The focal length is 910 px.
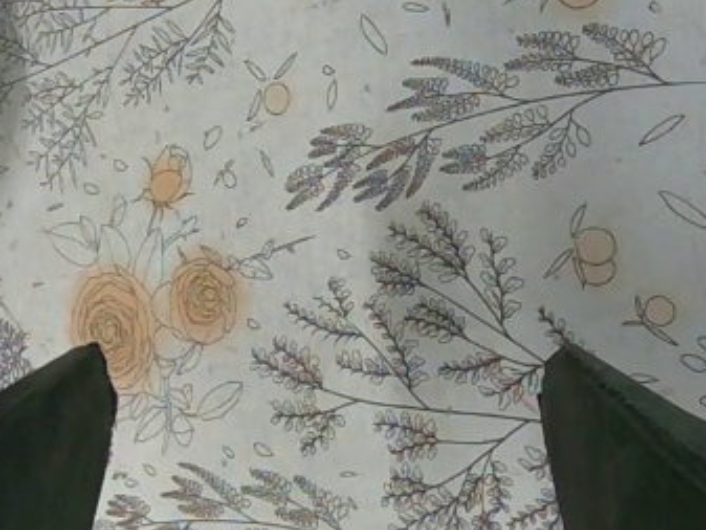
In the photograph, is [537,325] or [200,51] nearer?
[537,325]

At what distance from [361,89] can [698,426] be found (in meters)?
0.154

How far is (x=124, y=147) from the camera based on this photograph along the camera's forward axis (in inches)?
11.34

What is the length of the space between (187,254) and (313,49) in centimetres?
7.4

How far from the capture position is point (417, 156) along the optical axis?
0.764ft

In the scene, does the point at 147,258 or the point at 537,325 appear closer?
the point at 537,325

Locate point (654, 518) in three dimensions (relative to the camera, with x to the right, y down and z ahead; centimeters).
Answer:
(3.3, 2.7, 9.9)

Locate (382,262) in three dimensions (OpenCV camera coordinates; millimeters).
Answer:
(7, -1, 240)

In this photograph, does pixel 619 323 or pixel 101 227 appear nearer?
pixel 619 323

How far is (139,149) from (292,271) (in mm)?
69

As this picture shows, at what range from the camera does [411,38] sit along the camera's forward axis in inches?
9.13

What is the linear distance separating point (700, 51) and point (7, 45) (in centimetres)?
23.3

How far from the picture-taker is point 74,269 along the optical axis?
303 millimetres

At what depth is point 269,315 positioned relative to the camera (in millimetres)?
261

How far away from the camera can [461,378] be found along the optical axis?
0.230m

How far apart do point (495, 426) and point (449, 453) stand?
0.015 meters

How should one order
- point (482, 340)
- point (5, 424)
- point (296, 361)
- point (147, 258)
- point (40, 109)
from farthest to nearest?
point (40, 109), point (147, 258), point (296, 361), point (482, 340), point (5, 424)

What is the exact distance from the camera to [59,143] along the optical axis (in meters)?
0.304

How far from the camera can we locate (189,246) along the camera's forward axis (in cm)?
27.6

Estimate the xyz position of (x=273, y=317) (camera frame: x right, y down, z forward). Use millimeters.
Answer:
(-23, 15, 260)

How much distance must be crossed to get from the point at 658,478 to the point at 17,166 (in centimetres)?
27.2

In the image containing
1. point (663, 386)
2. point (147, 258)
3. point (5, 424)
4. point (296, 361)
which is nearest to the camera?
point (5, 424)

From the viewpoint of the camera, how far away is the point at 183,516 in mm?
283
